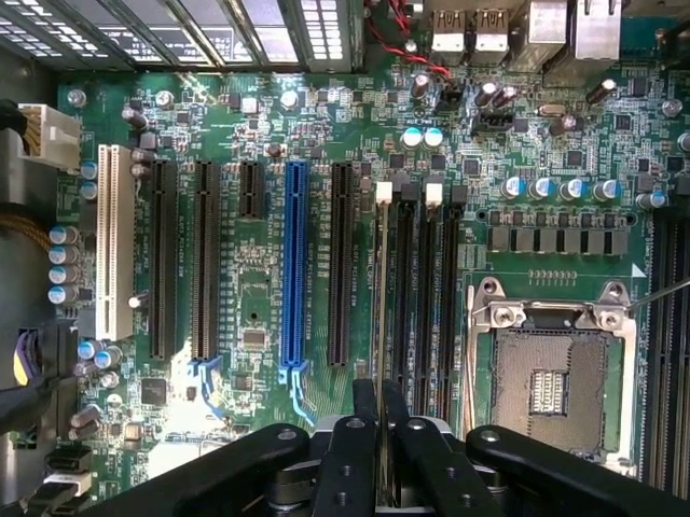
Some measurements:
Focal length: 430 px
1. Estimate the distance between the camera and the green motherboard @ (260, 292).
19.7 cm
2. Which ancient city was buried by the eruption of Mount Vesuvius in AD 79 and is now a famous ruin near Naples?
Pompeii
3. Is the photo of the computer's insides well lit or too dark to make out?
Well lit
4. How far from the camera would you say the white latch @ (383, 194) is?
17.5 cm
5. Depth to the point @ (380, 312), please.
19.0 cm
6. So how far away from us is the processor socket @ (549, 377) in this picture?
19.0 cm
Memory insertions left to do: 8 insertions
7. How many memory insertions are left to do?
There are 8 insertions left to do.
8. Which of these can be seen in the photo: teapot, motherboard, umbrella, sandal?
Motherboard
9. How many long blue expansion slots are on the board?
There is one long blue slot.
